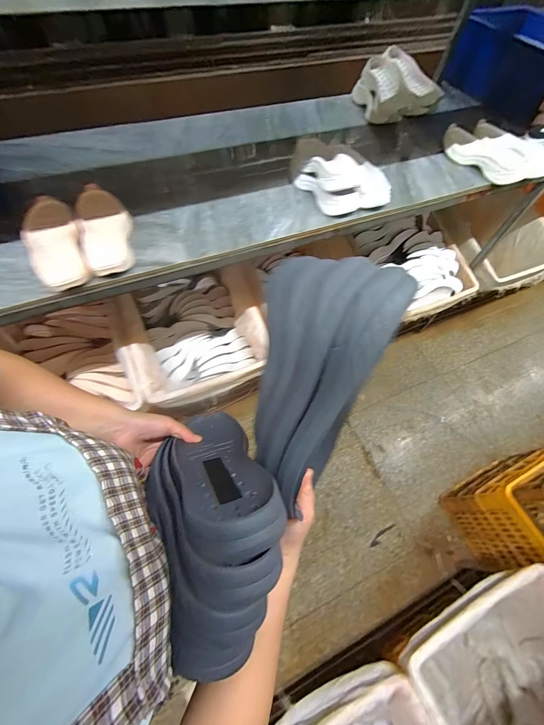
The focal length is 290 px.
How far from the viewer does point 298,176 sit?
0.758 m

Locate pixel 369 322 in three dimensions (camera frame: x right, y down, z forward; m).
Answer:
(0.076, -0.031, 0.221)

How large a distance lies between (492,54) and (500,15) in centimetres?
23.7

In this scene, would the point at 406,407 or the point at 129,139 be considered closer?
the point at 129,139

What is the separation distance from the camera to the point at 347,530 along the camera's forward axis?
121.8 cm

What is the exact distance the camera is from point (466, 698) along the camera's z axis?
34.40 inches

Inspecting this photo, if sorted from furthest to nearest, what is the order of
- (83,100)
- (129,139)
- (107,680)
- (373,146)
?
1. (83,100)
2. (373,146)
3. (129,139)
4. (107,680)

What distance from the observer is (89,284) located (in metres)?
0.574

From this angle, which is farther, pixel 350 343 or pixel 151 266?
pixel 151 266

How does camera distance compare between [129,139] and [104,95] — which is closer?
[129,139]

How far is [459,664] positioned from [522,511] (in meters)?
0.538

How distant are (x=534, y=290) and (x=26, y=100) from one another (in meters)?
3.015

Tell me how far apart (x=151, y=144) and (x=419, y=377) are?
1.573 metres

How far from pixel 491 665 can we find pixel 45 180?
6.307 feet

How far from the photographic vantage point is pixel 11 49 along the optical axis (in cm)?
128.7

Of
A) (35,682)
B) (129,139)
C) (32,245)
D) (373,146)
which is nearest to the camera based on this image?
(35,682)

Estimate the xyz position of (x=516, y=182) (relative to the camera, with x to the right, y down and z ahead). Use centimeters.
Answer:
(68.9, -50.8, 80.4)

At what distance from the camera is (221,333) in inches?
50.22

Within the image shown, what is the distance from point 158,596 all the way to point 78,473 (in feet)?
0.378

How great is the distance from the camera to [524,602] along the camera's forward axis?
82.8 centimetres

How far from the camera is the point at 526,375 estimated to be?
1628 mm

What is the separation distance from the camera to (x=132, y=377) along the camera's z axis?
37.97 inches

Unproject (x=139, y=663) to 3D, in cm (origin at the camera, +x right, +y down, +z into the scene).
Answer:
(-8.8, 20.0, 18.9)
